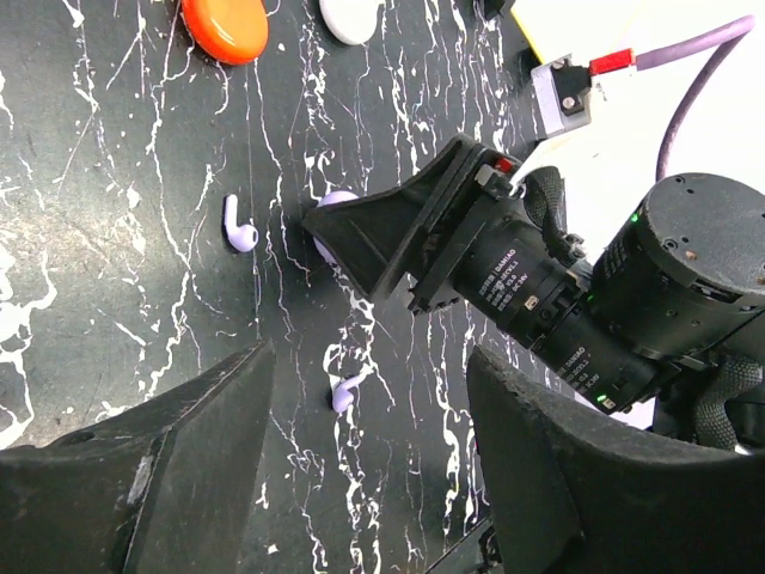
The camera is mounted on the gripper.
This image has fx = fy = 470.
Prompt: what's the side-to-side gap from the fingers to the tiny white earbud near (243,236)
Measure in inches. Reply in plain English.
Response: The lateral move that lines the hand up with the tiny white earbud near (243,236) is 2.8 in to the left.

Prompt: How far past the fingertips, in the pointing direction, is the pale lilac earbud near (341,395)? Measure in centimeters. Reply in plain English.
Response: The axial distance from the jaws to the pale lilac earbud near (341,395) is 7.1 cm.

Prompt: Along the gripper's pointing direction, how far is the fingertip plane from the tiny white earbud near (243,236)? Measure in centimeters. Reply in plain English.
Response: The along-axis distance from the fingertips to the tiny white earbud near (243,236) works out to 11.0 cm.

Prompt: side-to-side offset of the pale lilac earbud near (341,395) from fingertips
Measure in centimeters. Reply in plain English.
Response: Measured sideways from the fingers, the position of the pale lilac earbud near (341,395) is 2.1 cm to the left.

